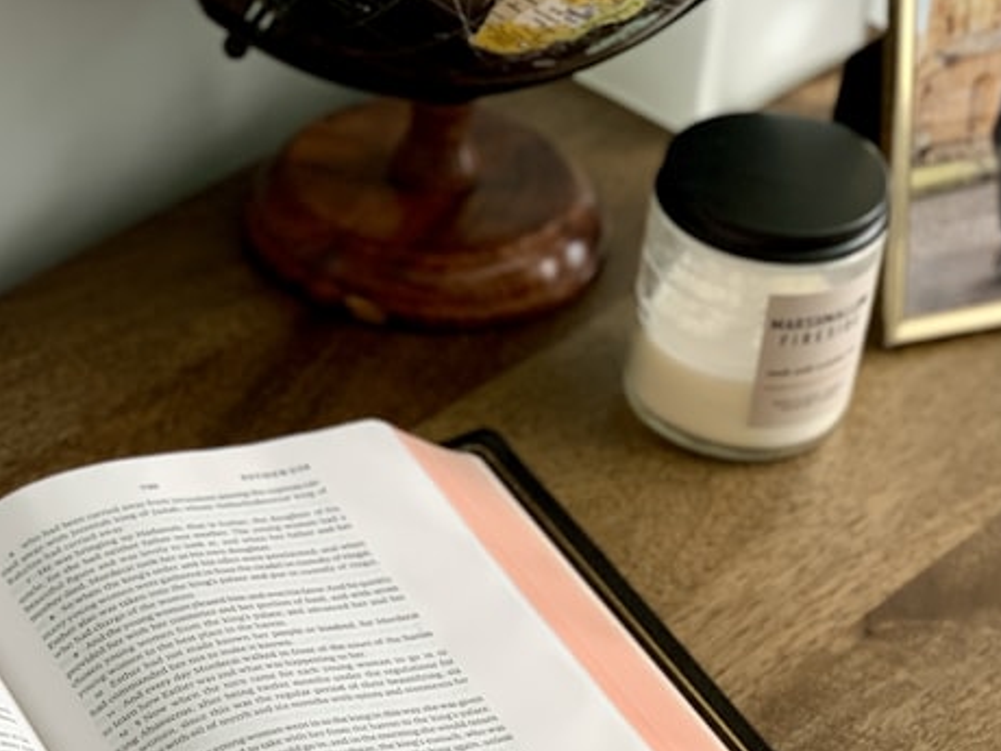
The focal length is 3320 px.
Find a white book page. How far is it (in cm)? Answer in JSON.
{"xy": [338, 745], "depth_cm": 95.3}
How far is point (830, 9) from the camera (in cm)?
127.8
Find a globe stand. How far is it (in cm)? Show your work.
Location: (425, 218)
Endpoints: (251, 201), (599, 231)
Apparent size = √((599 − 251)² + (231 − 201)²) = 349 px
Physical size ≈ 12.1 cm
Depth = focal length × physical size / apparent size = 3320 × 12.1 / 349 = 115.1 cm
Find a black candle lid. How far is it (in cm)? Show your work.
Location: (775, 186)
Endpoints: (658, 175), (886, 199)
Apparent size = √((886 − 658)² + (199 − 175)²) = 229 px
Physical size ≈ 7.2 cm
Depth = focal length × physical size / apparent size = 3320 × 7.2 / 229 = 104.4 cm
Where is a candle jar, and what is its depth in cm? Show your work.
Location: (756, 284)
Endpoints: (717, 453), (795, 118)
Apparent size = √((795 − 717)² + (453 − 118)²) = 344 px
Physical size ≈ 10.9 cm
Depth = focal length × physical size / apparent size = 3320 × 10.9 / 344 = 105.2 cm
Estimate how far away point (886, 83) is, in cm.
111.8
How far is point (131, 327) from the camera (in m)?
1.135
